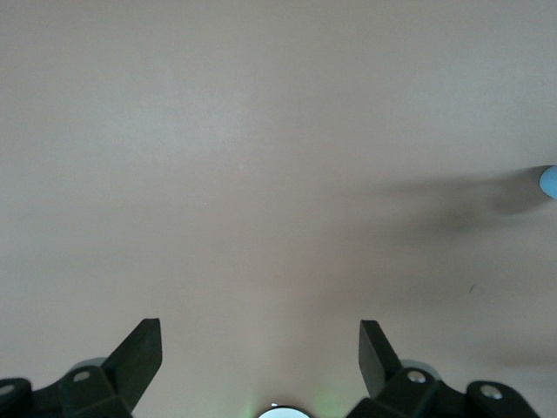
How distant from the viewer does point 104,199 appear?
0.640 meters

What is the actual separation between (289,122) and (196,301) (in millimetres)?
392

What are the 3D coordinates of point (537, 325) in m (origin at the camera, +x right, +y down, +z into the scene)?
(0.499, 0.219, 0.651)

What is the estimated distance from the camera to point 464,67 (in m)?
0.567

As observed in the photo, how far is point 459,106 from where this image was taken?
58.0 cm

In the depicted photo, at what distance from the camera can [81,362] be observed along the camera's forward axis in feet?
2.332

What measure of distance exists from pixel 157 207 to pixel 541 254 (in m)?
0.727

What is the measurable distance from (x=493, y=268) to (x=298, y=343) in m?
0.402

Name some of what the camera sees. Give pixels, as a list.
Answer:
- blue cup (550, 180)

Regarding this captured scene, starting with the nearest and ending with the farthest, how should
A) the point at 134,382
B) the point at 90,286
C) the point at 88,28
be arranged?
the point at 134,382 → the point at 88,28 → the point at 90,286

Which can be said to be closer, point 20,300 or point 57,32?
point 57,32

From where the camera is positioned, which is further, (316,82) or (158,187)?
(158,187)

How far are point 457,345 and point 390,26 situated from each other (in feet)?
1.998

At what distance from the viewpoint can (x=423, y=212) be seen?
618 mm

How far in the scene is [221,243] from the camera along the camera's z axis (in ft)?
2.122

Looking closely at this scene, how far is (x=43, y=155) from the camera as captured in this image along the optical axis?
62.8cm

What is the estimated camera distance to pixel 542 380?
2.207 feet

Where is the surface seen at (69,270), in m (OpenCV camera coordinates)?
(-0.426, 0.116, 0.671)
